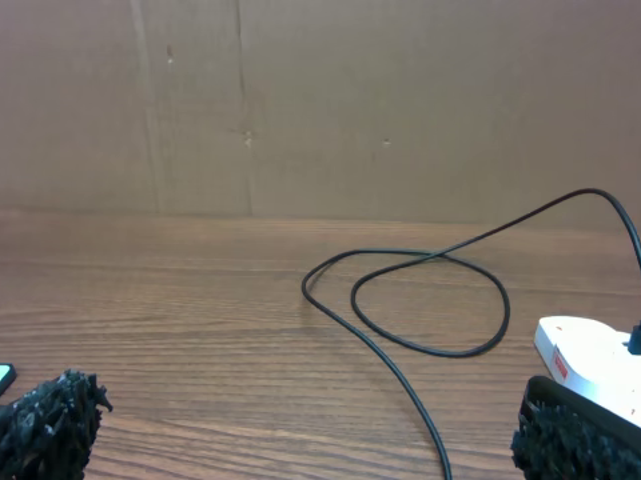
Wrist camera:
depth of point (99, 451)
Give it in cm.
28.8 centimetres

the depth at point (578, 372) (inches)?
11.3 inches

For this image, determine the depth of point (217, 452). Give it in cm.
28.9 centimetres

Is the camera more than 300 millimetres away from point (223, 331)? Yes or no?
Yes

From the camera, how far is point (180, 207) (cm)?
65.9 centimetres

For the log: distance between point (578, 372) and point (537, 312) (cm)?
14.6 centimetres

